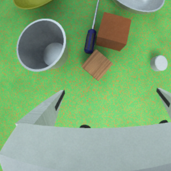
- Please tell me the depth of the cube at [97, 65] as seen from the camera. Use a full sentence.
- The camera sees the cube at [97, 65] at a depth of 0.195 m.
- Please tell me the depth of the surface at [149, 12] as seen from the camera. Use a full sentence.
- The camera sees the surface at [149, 12] at a depth of 0.176 m.
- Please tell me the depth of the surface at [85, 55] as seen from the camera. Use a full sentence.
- The camera sees the surface at [85, 55] at a depth of 0.233 m.
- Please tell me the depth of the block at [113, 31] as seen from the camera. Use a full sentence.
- The camera sees the block at [113, 31] at a depth of 0.180 m.
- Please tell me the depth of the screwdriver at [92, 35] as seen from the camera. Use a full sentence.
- The camera sees the screwdriver at [92, 35] at a depth of 0.213 m.
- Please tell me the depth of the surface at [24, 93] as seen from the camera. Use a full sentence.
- The camera sees the surface at [24, 93] at a depth of 0.243 m.
